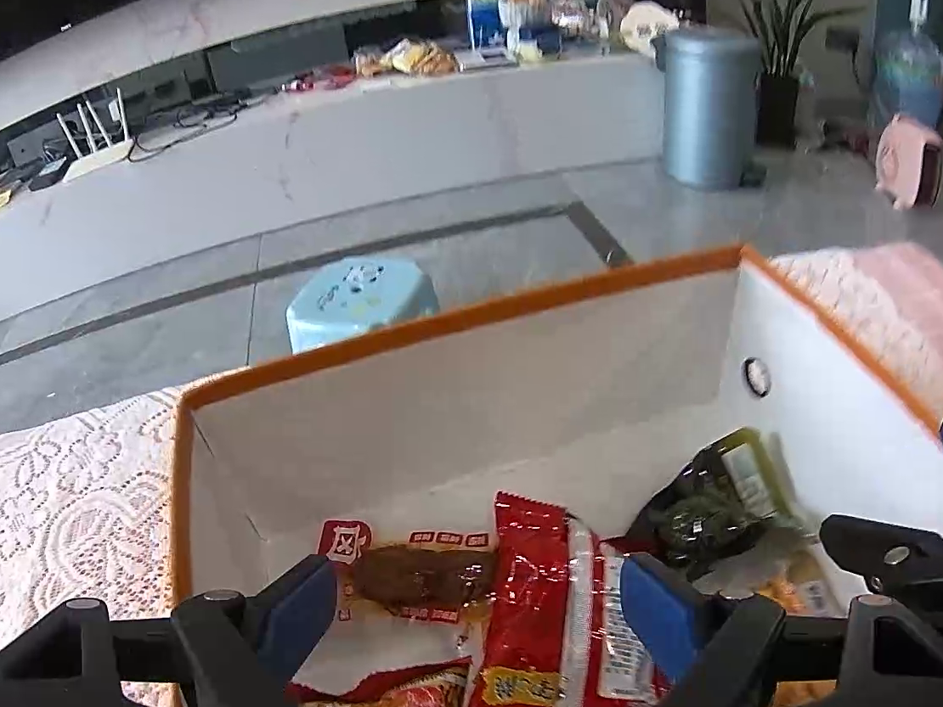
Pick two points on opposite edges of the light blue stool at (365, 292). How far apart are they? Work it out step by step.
Real size ≈ 23.4 cm
Edges: (285, 316), (426, 275)
Apparent size = √((426 − 285)² + (316 − 275)²) = 147 px
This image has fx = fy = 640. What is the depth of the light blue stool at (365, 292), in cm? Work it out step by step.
Distance = focal length × real size / apparent size = 640 × 23.4 / 147 = 101.9 cm
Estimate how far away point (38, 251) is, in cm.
133.4
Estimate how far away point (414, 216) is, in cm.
148.0
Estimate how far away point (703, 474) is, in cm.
30.4
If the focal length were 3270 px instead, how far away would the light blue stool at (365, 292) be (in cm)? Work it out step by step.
Distance = focal length × real size / apparent size = 3270 × 23.4 / 147 = 520.5 cm
